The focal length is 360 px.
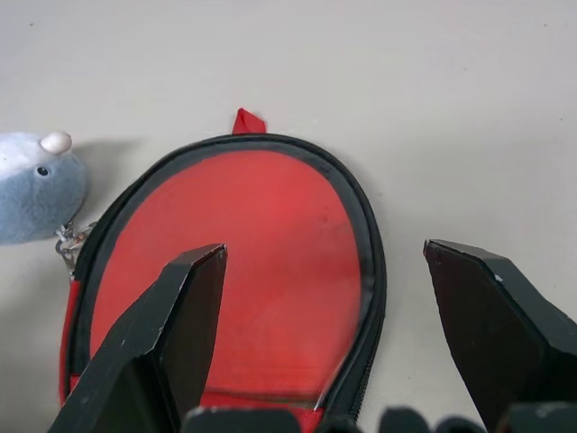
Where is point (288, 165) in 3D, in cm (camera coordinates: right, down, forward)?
(0.2, -3.0, 21.3)

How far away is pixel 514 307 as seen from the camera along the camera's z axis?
0.065 metres

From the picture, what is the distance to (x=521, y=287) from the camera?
6.9 centimetres

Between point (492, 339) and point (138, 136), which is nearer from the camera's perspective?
point (492, 339)

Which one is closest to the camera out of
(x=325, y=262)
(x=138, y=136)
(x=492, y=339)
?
(x=492, y=339)

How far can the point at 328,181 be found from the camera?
0.662 feet

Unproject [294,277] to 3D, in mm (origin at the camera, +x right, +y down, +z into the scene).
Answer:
(5, 31, 182)

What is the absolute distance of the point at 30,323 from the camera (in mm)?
211

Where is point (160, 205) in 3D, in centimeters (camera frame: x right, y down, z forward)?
(-7.7, -0.7, 22.1)

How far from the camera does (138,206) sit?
223 millimetres

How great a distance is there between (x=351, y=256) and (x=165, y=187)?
0.125 meters

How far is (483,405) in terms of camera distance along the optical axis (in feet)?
0.241

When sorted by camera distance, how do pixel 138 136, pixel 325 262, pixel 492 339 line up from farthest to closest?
pixel 138 136
pixel 325 262
pixel 492 339

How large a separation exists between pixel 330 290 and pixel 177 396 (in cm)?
11.9

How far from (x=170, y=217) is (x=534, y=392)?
19.3cm

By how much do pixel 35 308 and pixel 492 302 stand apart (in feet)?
0.803

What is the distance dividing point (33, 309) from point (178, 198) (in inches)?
4.36

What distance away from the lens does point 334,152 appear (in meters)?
0.226

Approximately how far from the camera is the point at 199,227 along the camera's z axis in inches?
8.23

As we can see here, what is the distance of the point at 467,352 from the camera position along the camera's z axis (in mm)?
80

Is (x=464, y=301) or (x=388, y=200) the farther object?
(x=388, y=200)

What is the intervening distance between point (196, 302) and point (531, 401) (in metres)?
0.065

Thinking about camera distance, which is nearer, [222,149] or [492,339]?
[492,339]
